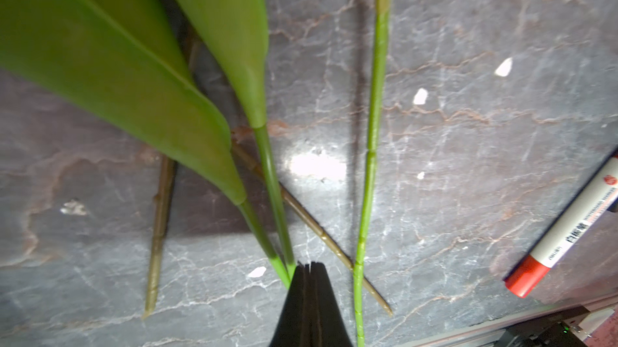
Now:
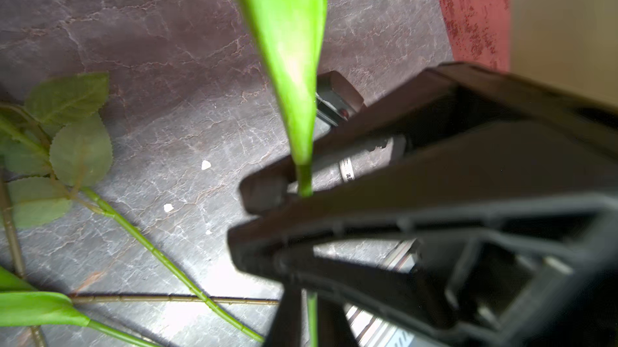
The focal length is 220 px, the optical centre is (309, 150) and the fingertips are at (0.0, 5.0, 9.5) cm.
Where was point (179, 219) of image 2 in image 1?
[416, 127]
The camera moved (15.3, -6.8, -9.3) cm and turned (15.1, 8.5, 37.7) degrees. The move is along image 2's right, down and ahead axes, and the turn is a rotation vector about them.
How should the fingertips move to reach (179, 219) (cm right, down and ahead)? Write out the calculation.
In image 1: (416, 127)
Lens distortion: small
Without the rotation = (416, 127) rotated by (-15.1, -8.5, -37.7) degrees = (362, 135)
Disparity in x = 362 - 179 = 183 px
Pixels from centre = 362 - 309 = 53 px
Depth = (focal length * move right - pixels from centre * move ahead) / disparity = (220 * 15.3 - 53 * (-9.3)) / 183 = (3366 - (-492.9)) / 183 = 3858.9 / 183 = 21.1 cm
Right of the camera ≈ -12.5 cm
Down from the camera ≈ 6.2 cm
Offset = (right, down, depth) - fingertips = (-12.5, 6.2, 21.1) - (0.0, 5.0, 9.5) = (-12.5, 1.2, 11.6) cm
Between the fingers? no
